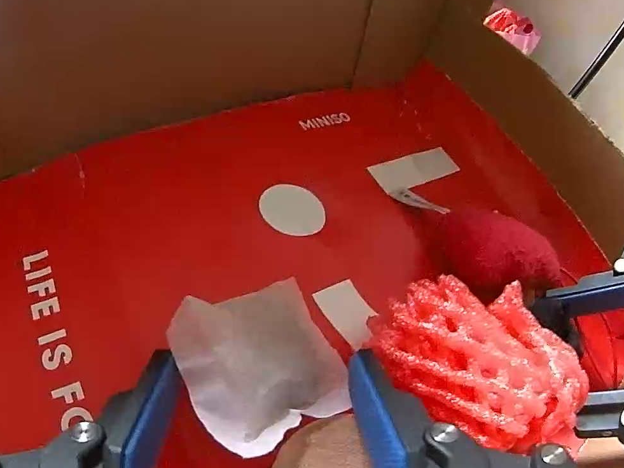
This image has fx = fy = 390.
Grasp planning: width of the white tissue seen at [256, 367]? Answer in m. Format: JSON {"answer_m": 0.052}
Let me know the depth of the red pompom seen at [490, 372]. Answer in m. Format: JSON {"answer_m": 0.100}
